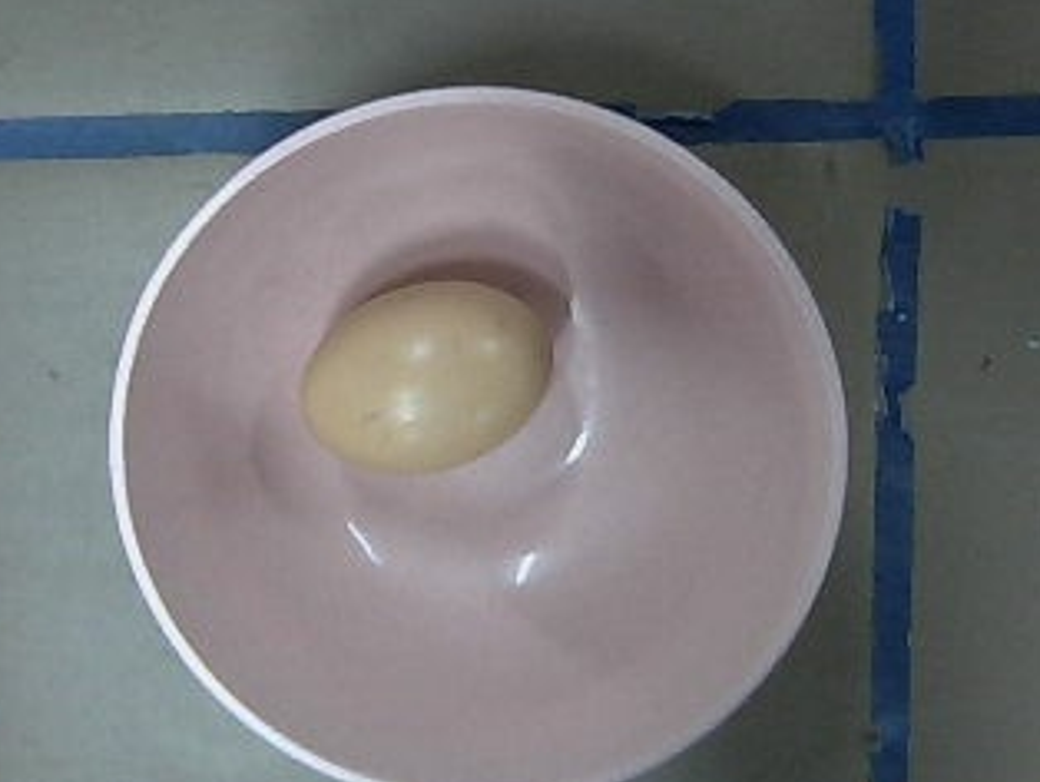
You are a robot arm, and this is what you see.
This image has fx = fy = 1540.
What's the tan egg at <432, 372>'s width? Report lengths in centimeters. Leave out the unit.
5.5
